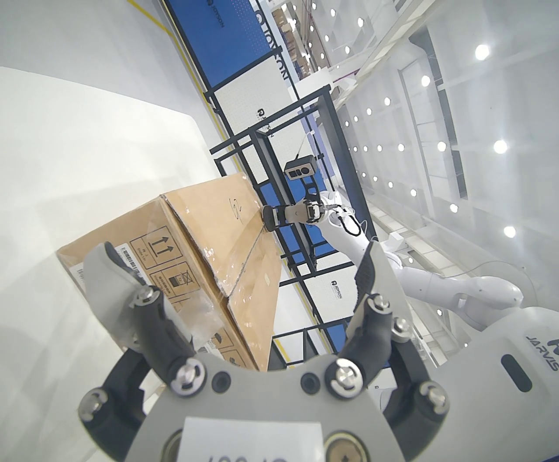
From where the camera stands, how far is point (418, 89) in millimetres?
4110

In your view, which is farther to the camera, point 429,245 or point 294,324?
point 429,245

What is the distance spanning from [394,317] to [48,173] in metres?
0.375

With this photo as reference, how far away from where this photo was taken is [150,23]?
6.730 ft

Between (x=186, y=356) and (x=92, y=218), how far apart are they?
1.003 ft

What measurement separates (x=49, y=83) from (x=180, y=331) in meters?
0.430

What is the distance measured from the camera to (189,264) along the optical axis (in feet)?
0.658

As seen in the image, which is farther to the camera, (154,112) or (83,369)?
(154,112)

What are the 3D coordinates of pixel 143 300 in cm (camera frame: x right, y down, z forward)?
(-4.5, 2.4, 7.5)

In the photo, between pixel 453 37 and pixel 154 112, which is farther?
pixel 453 37

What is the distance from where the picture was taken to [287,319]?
2.691 m

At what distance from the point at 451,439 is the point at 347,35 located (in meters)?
6.614

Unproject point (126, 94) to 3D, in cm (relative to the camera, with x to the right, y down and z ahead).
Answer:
(-98.0, -97.8, 138.4)

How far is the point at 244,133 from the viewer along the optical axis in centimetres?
90.9

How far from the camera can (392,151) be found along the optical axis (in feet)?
17.608

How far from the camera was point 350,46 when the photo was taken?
4579 mm

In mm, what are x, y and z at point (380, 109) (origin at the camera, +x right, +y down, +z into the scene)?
(2874, -3182, 5150)

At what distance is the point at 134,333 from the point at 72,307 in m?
0.219

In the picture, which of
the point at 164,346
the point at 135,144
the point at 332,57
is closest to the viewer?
the point at 164,346

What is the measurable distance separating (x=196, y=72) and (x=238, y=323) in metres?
3.602

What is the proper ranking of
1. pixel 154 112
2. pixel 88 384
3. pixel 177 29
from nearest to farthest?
pixel 88 384 → pixel 154 112 → pixel 177 29

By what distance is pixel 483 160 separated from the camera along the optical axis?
3.951 metres

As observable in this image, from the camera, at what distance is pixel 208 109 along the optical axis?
278.9 cm
